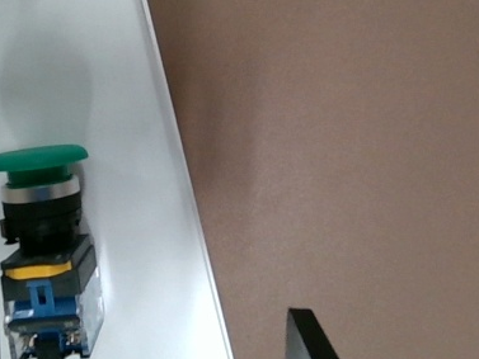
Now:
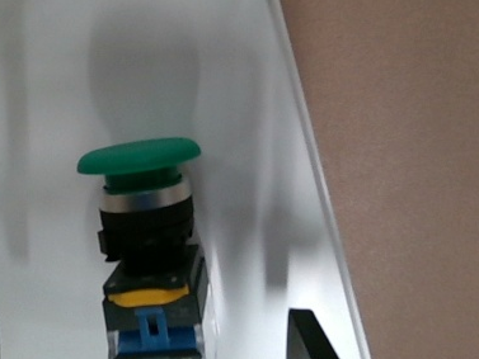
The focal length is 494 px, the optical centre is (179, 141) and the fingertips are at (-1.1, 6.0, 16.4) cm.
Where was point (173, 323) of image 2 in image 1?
[58, 294]
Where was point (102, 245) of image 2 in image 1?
[2, 231]
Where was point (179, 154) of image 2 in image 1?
[70, 157]
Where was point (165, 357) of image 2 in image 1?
[51, 321]
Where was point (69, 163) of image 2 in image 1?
out of view
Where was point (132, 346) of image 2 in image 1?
[25, 314]
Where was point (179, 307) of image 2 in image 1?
[63, 280]
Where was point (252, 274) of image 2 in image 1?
[134, 259]
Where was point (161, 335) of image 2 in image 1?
[49, 304]
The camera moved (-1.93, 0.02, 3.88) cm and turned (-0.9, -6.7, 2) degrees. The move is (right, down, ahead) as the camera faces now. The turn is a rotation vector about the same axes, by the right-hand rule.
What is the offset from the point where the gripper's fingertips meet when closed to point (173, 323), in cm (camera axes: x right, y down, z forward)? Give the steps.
Match in image 1: (58, 294)
Lens distortion: small
Without the rotation = (58, 294) rotated by (0.9, 6.7, -2) degrees = (123, 285)
Shift in x = 123 - 173 = -50 px
Pixels from centre = 123 - 179 = -56 px
Depth = (focal length * move right - pixels from centre * move ahead) / shift = (494 * (-1.93) - (-56) * 3.88) / (-50) = (-953.42 - (-217.28)) / (-50) = -736.14 / (-50) = 14.7 cm
Right of the camera = (x - centre x) * depth / focal length = (173 - 179) * 14.7 / 494 = -0.2 cm
Down from the camera = (y - centre y) * depth / focal length = (323 - 141) * 14.7 / 494 = 5.4 cm
From the fingertips = (right, down, depth) - fingertips = (-0.2, 5.4, 14.7) - (-1.1, 6.0, 16.4) = (0.9, -0.6, -1.7) cm
Between the fingers? yes
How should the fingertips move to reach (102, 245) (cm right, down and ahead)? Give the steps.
Match in image 1: (2, 231)
Lens distortion: small
Without the rotation = (2, 231) rotated by (0.9, 6.7, -2) degrees = (68, 225)
Shift in x = 68 - 102 = -34 px
Pixels from centre = 68 - 179 = -111 px
Depth = (focal length * move right - pixels from centre * move ahead) / shift = (494 * (-1.93) - (-111) * 3.88) / (-34) = (-953.42 - (-430.68)) / (-34) = -522.74 / (-34) = 15.4 cm
Right of the camera = (x - centre x) * depth / focal length = (102 - 179) * 15.4 / 494 = -2.4 cm
Down from the camera = (y - centre y) * depth / focal length = (245 - 141) * 15.4 / 494 = 3.2 cm
From the fingertips = (right, down, depth) - fingertips = (-2.4, 3.2, 15.4) - (-1.1, 6.0, 16.4) = (-1.3, -2.8, -1.0) cm
Between the fingers? no
